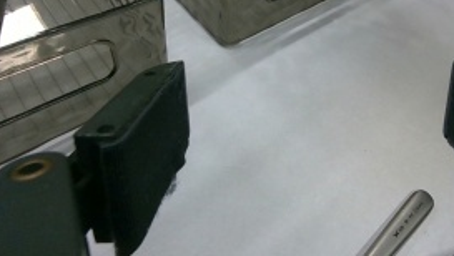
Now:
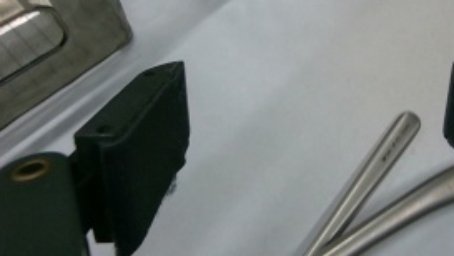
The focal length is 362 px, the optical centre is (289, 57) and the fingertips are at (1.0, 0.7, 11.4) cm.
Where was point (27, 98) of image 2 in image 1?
[63, 123]
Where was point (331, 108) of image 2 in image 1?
[348, 176]
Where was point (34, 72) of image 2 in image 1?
[74, 100]
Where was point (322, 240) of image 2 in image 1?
out of view
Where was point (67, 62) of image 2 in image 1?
[105, 95]
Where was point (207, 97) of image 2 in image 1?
[229, 147]
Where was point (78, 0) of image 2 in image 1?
[131, 42]
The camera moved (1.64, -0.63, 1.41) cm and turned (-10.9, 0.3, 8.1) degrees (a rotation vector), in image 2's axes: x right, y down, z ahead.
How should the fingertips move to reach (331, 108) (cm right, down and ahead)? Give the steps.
Match in image 1: (348, 176)
Lens distortion: small
Without the rotation = (348, 176) rotated by (10.9, -0.3, -8.1) degrees = (354, 95)
Shift in x = 354 - 331 = 23 px
Pixels from centre = 354 - 289 = 65 px
Depth = (focal length * move right - pixels from centre * move ahead) / shift = (362 * 1.64 - 65 * 1.41) / 23 = (593.68 - 91.65) / 23 = 502.03 / 23 = 21.8 cm
Right of the camera = (x - centre x) * depth / focal length = (331 - 289) * 21.8 / 362 = 2.5 cm
Down from the camera = (y - centre y) * depth / focal length = (108 - 57) * 21.8 / 362 = 3.1 cm
Offset = (right, down, depth) - fingertips = (2.5, 3.1, 21.8) - (1.0, 0.7, 11.4) = (1.5, 2.4, 10.4) cm
Between the fingers? no
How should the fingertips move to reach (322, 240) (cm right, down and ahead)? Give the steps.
Match in image 1: out of view, so can't triangulate
Depth by eye ~ 17.5 cm
Right of the camera = (x - centre x) * depth / focal length = (322 - 289) * 17.5 / 362 = 1.6 cm
Down from the camera = (y - centre y) * depth / focal length = (240 - 57) * 17.5 / 362 = 8.8 cm
Offset = (right, down, depth) - fingertips = (1.6, 8.8, 17.5) - (1.0, 0.7, 11.4) = (0.6, 8.1, 6.1) cm
Between the fingers? no
